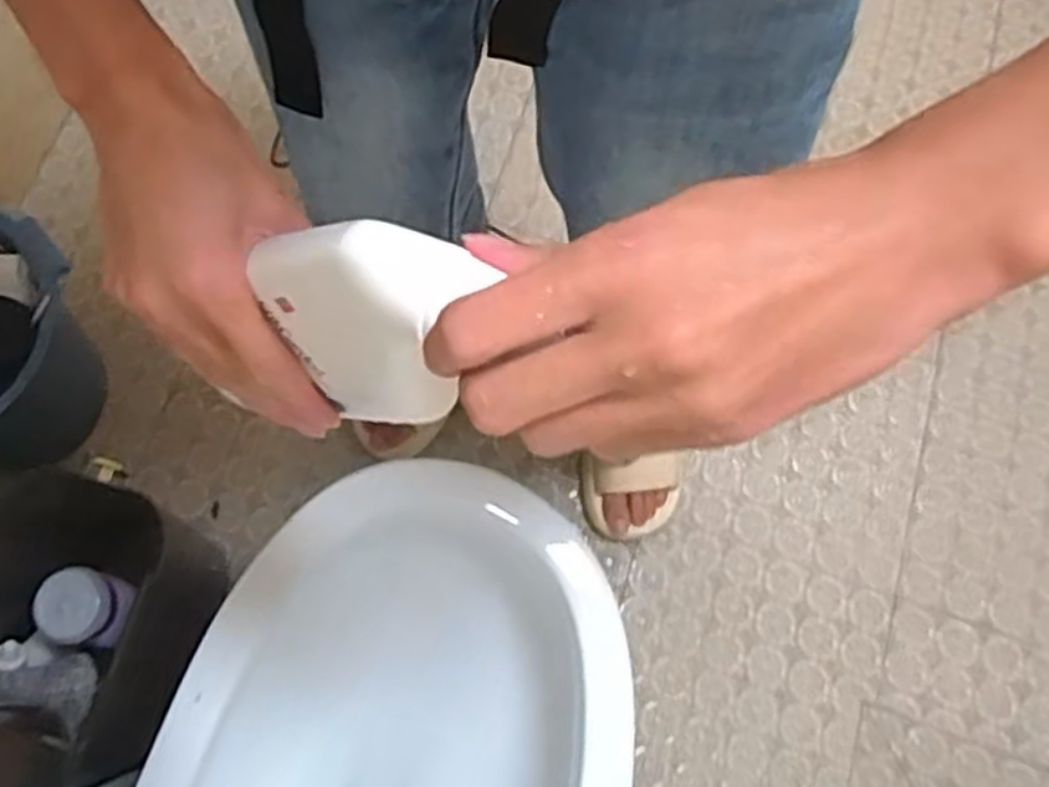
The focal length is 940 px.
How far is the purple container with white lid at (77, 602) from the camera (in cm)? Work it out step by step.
Opposite edges: (31, 607), (131, 607)
True size ≈ 9.1 cm
Size in the image = 131 − 31 = 100 px
Distance = focal length × true size ÷ size in the image = 940 × 9.1 ÷ 100 = 85.5 cm
